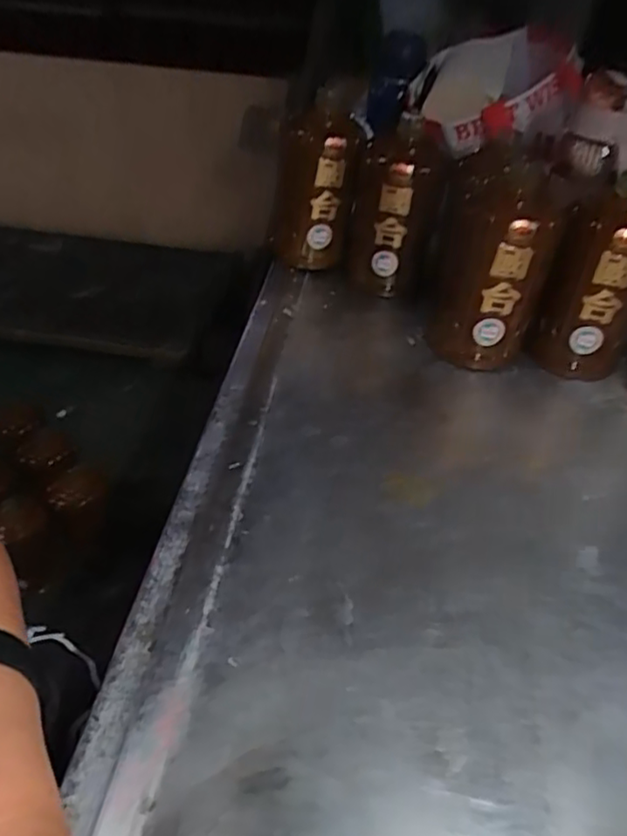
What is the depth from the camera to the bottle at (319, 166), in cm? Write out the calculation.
Edges: (336, 85), (298, 269)
Real size parallel to the image plane ≈ 19.7 cm
Apparent size = √((336 - 298)² + (269 - 85)²) = 188 px
Focal length ≈ 660 px
Distance from the camera = focal length · real size / apparent size = 660 · 19.7 / 188 = 69.2 cm
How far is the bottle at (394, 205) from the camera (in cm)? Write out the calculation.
Edges: (416, 115), (373, 294)
Real size parallel to the image plane ≈ 19.1 cm
Apparent size = √((416 - 373)² + (294 - 115)²) = 184 px
Distance from the camera = focal length · real size / apparent size = 660 · 19.1 / 184 = 68.5 cm
